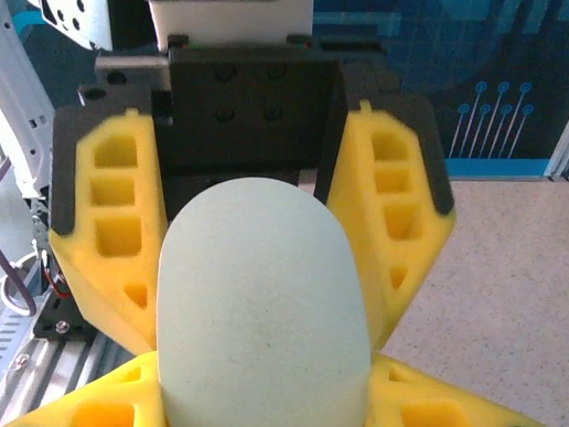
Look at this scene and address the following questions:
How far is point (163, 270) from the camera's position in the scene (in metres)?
0.08

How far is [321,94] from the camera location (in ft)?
0.47

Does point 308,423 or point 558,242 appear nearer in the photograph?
point 308,423

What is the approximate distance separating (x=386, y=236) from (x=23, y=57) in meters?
0.41

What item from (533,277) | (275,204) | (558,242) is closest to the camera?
(275,204)

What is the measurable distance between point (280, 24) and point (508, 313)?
1.624 feet

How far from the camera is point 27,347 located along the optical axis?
1.480 feet

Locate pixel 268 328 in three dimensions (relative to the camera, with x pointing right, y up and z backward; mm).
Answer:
(-3, -21, -79)

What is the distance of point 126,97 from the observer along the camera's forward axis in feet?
0.39

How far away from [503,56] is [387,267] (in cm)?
73.7

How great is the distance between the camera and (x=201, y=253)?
3.37 inches

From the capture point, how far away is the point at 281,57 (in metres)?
0.14

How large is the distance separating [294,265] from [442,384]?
0.03 meters

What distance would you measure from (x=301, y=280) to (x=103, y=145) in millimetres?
65

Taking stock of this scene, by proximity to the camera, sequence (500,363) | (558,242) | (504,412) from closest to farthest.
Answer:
(504,412) → (500,363) → (558,242)

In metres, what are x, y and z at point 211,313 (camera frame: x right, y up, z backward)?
(-0.014, -0.019, -0.079)

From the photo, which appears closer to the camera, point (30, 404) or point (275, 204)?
point (275, 204)

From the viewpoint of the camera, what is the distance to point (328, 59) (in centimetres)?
13.6

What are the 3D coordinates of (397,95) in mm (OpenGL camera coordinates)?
(34, 35, -132)

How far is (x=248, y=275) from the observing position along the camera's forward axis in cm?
8.4

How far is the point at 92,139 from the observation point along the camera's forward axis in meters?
0.11

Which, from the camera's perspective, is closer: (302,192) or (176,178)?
(302,192)
